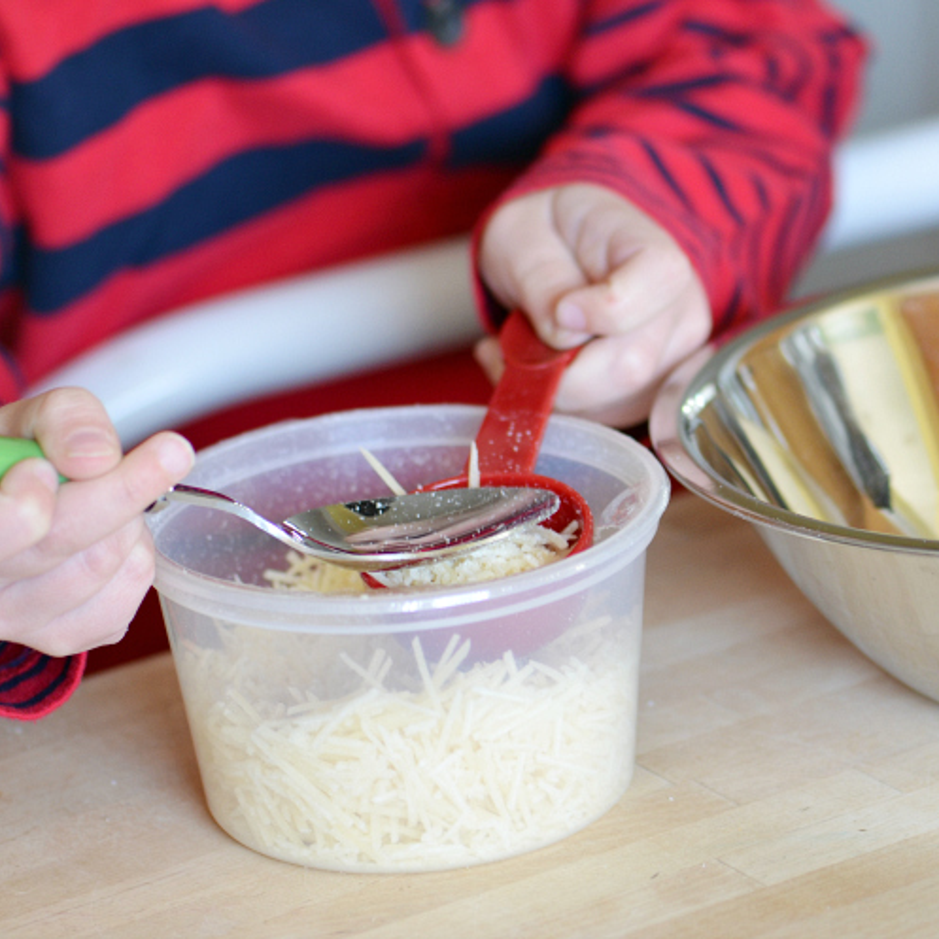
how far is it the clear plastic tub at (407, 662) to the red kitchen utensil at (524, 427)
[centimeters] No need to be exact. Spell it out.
Nine centimetres.

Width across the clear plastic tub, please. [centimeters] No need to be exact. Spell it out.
Ten centimetres.

